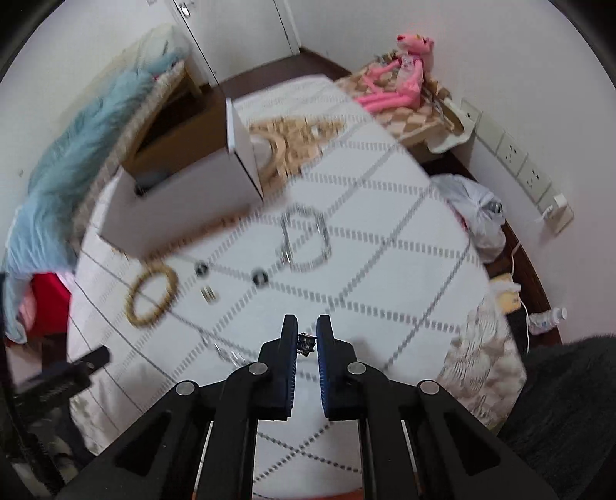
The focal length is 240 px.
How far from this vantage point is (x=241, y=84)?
1538mm

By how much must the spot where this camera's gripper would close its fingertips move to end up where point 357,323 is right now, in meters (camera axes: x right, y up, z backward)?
(0.035, -0.007, -0.031)

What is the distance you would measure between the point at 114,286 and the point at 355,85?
35.61 inches

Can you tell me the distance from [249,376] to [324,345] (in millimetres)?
33

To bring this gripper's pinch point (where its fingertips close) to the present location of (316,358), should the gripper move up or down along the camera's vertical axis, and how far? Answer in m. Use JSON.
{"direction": "down", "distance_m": 0.031}

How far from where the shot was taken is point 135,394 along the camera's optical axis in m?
0.170

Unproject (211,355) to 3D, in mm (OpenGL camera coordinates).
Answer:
(-78, -77, -173)

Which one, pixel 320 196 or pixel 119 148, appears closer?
pixel 320 196

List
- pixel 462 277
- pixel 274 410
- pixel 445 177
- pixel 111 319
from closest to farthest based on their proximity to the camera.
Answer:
1. pixel 274 410
2. pixel 462 277
3. pixel 111 319
4. pixel 445 177

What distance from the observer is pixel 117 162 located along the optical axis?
564mm

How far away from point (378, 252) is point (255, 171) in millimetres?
150

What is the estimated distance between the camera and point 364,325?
0.519 feet

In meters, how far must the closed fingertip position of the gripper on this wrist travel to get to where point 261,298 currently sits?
0.067

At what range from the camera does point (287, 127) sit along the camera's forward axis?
0.921 feet

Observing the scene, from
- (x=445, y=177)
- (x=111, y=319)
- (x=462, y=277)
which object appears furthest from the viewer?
(x=445, y=177)

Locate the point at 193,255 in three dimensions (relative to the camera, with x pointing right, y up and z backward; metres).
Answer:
(-0.115, 0.007, -0.222)

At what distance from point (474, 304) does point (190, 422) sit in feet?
0.600

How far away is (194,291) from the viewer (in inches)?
8.01

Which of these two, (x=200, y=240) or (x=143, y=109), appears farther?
(x=143, y=109)

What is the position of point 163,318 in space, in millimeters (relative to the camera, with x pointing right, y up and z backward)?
(-142, -56, -200)

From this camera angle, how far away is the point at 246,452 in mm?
41

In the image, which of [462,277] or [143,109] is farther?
[143,109]

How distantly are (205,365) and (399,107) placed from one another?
80.1cm

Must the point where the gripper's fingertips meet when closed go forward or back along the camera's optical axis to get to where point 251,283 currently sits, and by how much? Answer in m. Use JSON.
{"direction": "forward", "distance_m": 0.064}

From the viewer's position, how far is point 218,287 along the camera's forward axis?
199mm

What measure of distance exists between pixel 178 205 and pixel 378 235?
0.181 meters

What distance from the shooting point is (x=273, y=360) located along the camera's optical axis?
80mm
